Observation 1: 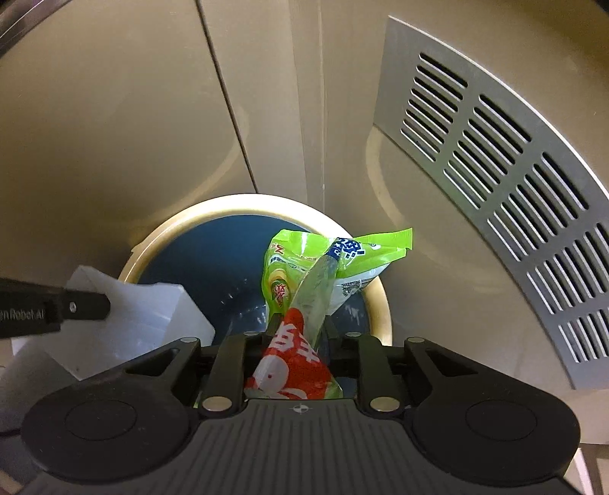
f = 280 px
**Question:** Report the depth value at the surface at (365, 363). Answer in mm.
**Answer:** 77 mm

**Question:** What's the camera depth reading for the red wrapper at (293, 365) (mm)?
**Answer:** 88 mm

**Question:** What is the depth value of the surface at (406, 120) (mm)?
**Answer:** 149 mm

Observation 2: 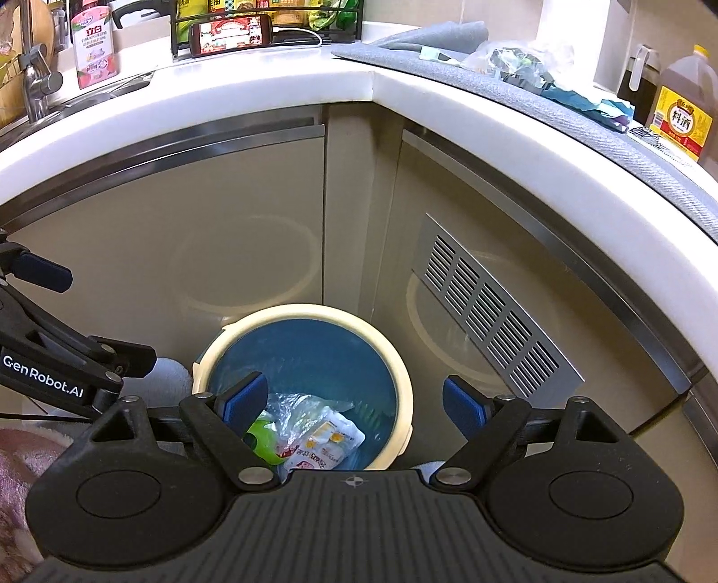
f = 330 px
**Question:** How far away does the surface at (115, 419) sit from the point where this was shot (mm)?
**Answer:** 71 mm

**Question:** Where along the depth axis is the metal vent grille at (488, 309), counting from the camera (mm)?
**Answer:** 306 mm

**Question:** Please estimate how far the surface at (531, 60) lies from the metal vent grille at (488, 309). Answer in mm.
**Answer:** 334 mm

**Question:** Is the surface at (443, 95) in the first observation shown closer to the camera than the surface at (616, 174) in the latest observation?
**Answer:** Yes

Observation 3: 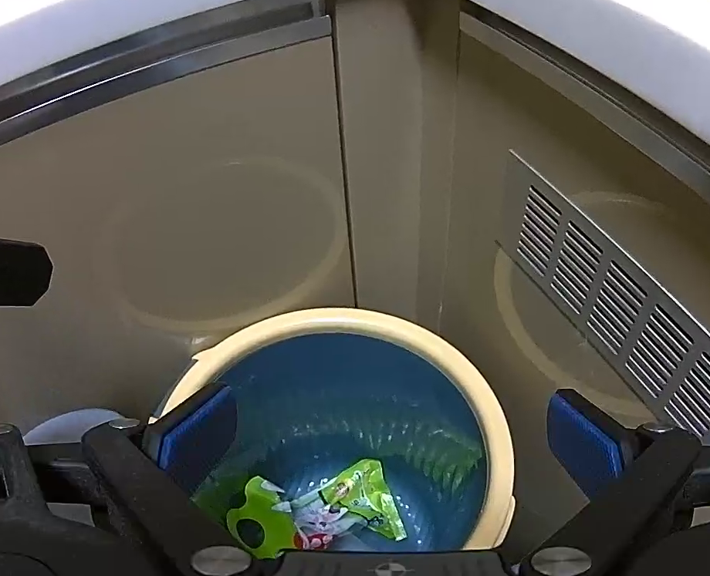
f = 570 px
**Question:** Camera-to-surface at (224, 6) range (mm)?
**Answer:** 308 mm

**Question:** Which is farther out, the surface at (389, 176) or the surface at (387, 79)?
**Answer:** The surface at (389, 176)

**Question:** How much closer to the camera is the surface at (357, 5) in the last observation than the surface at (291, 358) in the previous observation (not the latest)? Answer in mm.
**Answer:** 190 mm

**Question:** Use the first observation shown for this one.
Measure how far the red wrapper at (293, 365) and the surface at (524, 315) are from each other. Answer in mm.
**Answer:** 147 mm

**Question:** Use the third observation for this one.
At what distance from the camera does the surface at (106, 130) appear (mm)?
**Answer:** 332 mm

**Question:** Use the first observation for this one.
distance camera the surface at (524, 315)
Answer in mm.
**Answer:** 134 mm

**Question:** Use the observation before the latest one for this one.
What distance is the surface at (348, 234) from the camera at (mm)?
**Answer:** 471 mm

